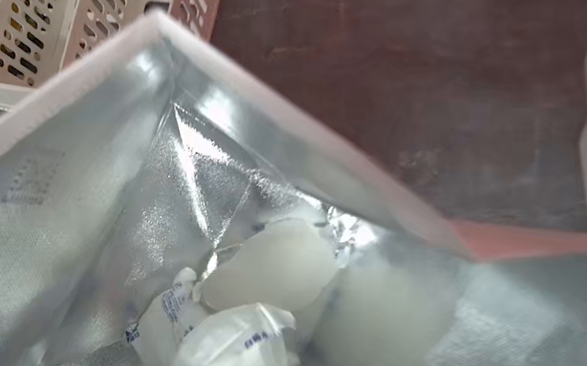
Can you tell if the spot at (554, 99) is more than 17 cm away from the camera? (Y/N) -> Y
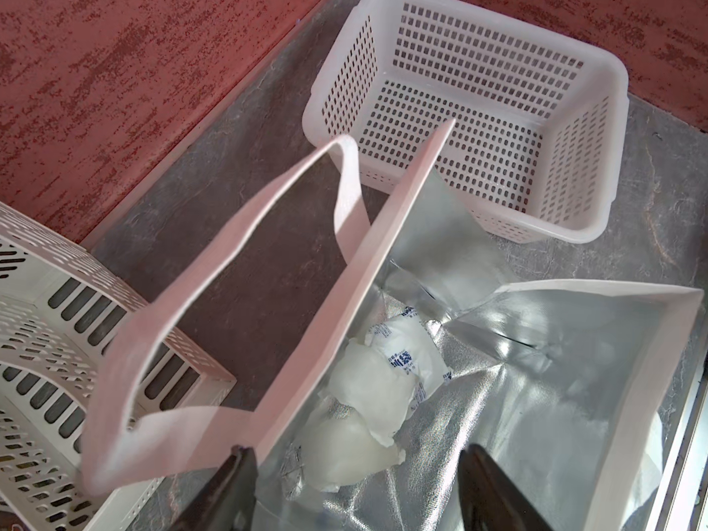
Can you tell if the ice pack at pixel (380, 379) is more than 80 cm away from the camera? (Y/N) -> N
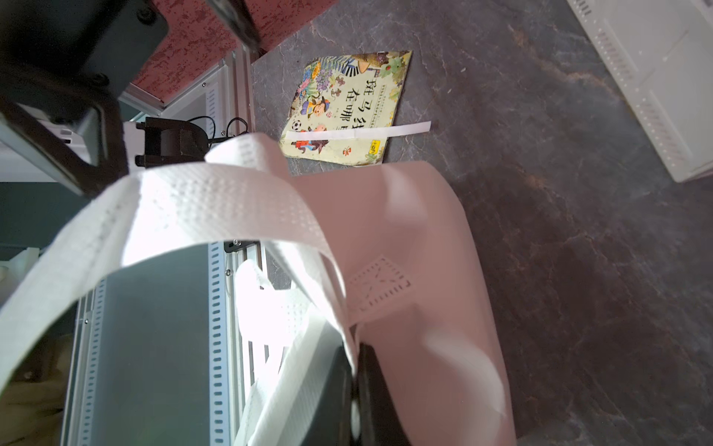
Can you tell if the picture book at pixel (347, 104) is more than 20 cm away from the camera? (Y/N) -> Y
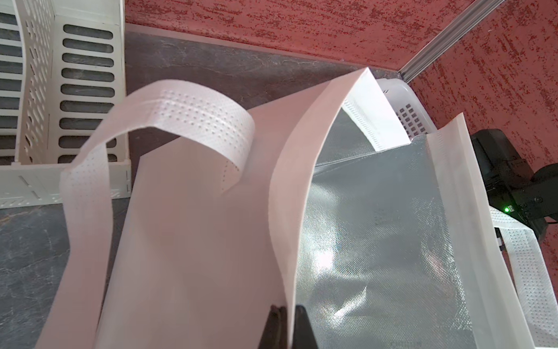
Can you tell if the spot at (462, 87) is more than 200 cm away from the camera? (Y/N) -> N
